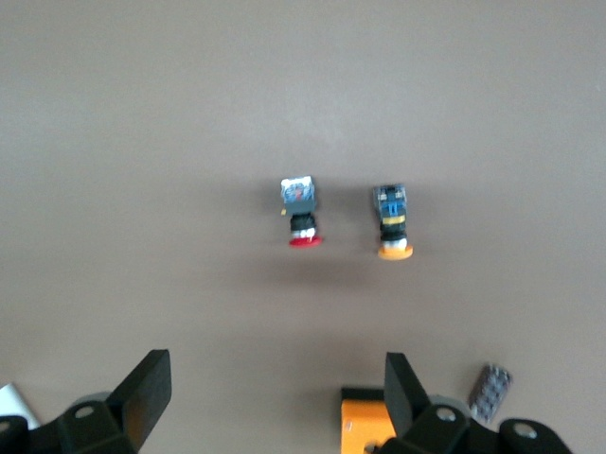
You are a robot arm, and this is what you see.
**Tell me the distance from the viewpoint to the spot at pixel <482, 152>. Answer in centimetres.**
Estimated at 40.7 cm.

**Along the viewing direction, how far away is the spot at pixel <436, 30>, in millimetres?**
About 384 mm.

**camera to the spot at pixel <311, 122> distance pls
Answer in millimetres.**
It's roughly 411 mm from the lens.

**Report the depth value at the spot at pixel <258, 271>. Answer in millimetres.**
It's roughly 450 mm from the lens.

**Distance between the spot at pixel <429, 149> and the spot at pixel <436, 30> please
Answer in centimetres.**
It's about 12.4 cm.

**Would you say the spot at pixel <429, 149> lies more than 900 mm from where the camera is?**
No

